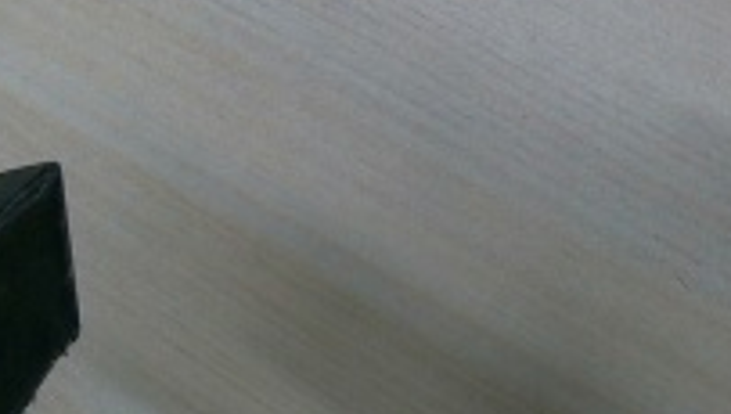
**Let me know the depth of the surface at (531, 358).**
About 5.1 in

**Guess how far the surface at (16, 253) is from the lens.**
About 3.1 in

**Depth reading at the surface at (711, 88)?**
About 5.3 in

**distance camera the surface at (689, 282)**
About 5.2 in

**Along the viewing direction, how far away is the surface at (577, 354)?**
About 5.1 in

**Estimate depth: the surface at (477, 408).**
About 5.1 in

**Depth reading at the surface at (207, 41)?**
About 5.3 in

